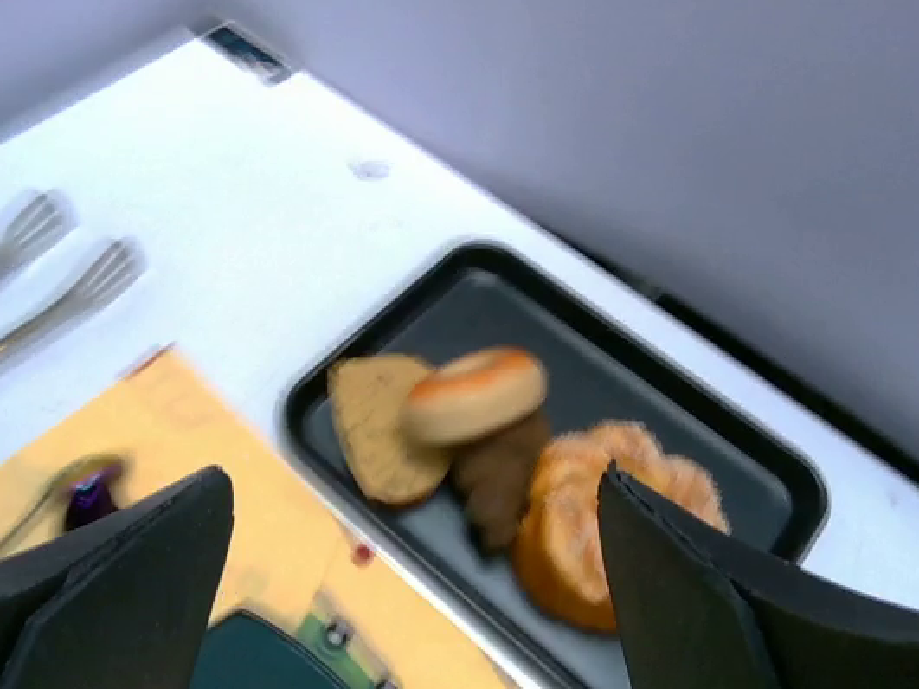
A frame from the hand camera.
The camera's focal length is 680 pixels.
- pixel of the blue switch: no blue switch in this image
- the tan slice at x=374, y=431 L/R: left
